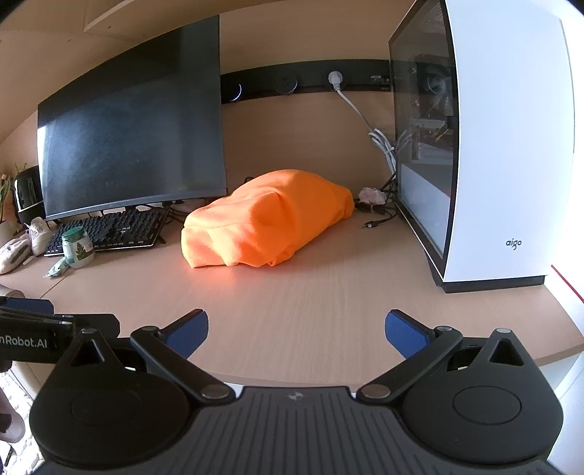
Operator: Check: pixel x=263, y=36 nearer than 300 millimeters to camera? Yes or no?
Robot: no
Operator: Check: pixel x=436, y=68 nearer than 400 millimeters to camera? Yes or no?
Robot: yes
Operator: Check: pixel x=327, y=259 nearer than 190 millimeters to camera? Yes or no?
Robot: no
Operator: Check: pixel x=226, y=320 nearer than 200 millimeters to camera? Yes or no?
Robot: no
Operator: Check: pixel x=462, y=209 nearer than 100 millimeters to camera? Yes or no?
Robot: no
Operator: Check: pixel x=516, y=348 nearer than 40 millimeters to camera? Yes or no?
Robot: no
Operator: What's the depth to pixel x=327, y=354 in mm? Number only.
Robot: 257
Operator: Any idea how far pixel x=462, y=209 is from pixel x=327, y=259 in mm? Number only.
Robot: 229
